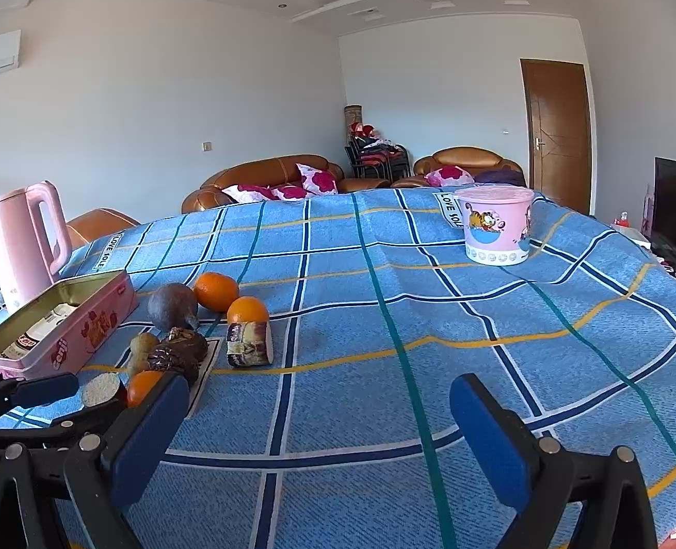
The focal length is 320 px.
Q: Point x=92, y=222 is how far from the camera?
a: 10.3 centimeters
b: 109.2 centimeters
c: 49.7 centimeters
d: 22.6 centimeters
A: b
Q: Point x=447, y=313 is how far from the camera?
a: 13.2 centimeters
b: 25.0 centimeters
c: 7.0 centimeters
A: b
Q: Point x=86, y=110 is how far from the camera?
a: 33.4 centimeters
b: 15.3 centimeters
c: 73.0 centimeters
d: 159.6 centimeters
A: d
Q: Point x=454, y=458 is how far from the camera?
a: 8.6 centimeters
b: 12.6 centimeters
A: b
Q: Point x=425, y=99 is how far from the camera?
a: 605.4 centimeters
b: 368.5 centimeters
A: b
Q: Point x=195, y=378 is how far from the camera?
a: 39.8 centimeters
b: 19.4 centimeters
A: b
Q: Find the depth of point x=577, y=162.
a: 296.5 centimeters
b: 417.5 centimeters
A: a
